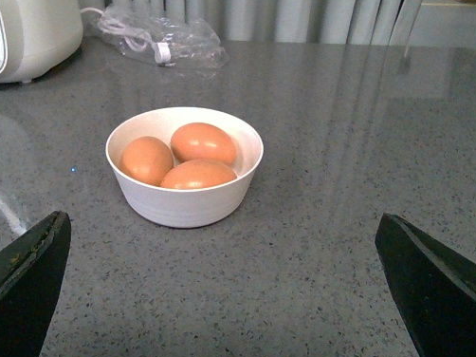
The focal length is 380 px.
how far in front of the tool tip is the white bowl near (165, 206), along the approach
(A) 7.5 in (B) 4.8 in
B
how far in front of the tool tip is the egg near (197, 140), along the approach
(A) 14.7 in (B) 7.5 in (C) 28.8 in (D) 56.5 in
B
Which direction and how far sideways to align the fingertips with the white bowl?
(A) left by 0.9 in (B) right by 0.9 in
A
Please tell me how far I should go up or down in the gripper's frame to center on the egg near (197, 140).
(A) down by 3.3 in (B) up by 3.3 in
A
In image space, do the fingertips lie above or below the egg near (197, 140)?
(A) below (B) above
A
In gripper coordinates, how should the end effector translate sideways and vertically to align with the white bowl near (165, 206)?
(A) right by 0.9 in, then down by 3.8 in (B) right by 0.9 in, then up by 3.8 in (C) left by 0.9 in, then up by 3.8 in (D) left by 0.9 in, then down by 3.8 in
D
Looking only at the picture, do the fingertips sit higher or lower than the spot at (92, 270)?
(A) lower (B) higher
B
